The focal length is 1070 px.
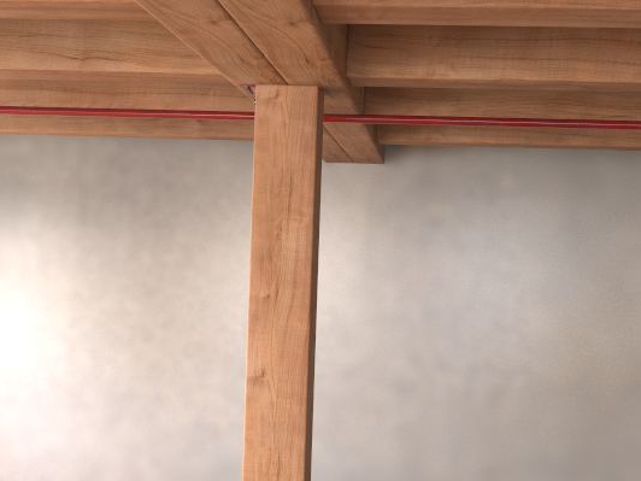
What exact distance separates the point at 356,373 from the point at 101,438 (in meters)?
2.42

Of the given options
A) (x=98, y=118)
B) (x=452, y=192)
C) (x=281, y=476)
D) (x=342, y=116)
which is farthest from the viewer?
(x=452, y=192)

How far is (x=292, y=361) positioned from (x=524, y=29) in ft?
6.06

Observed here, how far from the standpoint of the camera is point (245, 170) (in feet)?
31.8

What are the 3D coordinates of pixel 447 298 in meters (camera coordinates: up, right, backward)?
(-0.52, 1.13, -9.51)

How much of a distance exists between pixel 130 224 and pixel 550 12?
6848mm

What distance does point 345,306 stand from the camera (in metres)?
9.60

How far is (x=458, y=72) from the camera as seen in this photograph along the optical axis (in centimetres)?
487

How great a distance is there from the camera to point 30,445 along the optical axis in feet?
32.4

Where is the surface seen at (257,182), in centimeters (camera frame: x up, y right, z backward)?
(27, -29, -495)

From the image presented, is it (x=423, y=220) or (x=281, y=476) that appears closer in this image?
(x=281, y=476)

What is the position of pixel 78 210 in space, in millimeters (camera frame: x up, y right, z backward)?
(277, -2226, -9850)

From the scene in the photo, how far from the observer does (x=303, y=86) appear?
494cm

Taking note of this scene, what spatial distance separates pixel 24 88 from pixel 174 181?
324cm

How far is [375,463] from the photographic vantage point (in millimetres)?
9562

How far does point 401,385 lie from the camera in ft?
31.3

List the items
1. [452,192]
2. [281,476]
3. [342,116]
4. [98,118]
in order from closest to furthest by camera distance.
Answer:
[281,476] → [342,116] → [98,118] → [452,192]

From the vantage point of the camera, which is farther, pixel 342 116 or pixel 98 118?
pixel 98 118

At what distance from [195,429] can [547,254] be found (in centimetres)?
354

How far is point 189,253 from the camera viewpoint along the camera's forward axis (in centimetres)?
974

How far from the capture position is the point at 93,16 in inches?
148

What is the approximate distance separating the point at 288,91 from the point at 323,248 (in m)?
4.75
